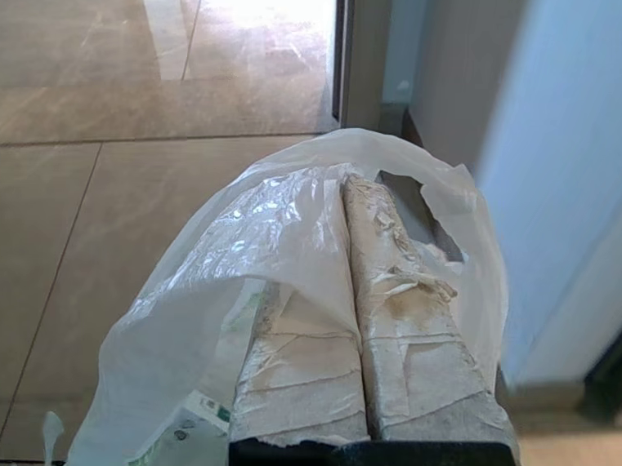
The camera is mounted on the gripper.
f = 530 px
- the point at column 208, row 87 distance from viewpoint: 132 cm
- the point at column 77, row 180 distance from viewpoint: 109 cm
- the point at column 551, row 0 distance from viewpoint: 56 cm
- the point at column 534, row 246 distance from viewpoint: 64 cm
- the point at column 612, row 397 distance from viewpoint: 71 cm
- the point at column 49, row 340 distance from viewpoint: 83 cm
